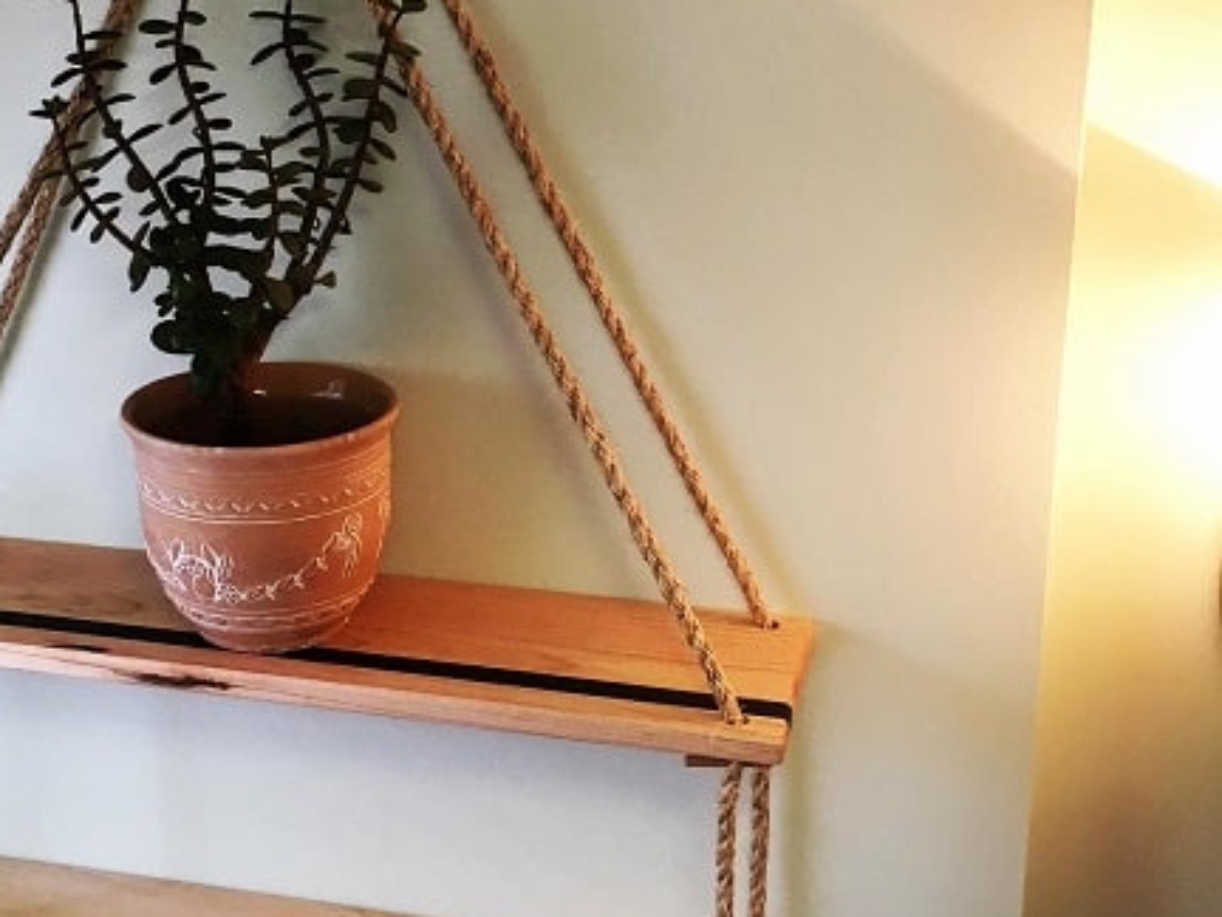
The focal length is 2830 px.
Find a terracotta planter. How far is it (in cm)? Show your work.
Pixel: (267, 502)
Edges: (224, 646), (306, 363)
Apparent size = √((306 − 224)² + (646 − 363)²) = 295 px
True size ≈ 13.5 cm
Distance from the camera = focal length × true size / apparent size = 2830 × 13.5 / 295 = 129.5 cm
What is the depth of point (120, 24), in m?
1.356
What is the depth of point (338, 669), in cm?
131.5
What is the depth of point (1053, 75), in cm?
124.3
